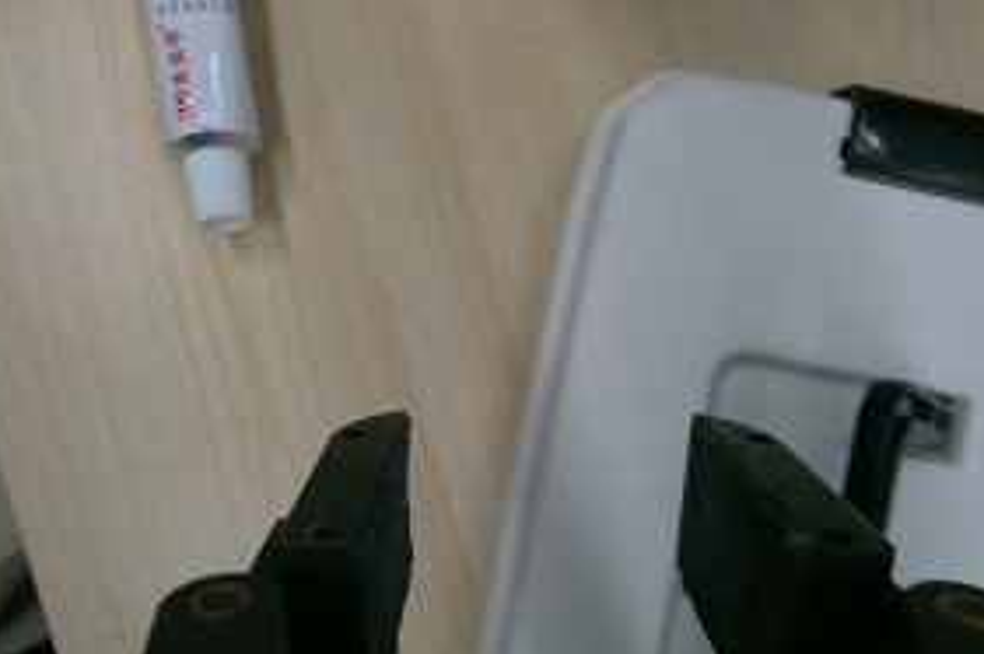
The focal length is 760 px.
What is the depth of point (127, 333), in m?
0.192
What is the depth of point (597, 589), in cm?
17.5
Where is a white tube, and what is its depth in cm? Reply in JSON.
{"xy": [208, 106], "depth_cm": 17.2}
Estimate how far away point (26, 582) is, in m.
0.290
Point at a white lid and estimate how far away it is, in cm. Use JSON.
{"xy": [218, 166], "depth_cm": 17.6}
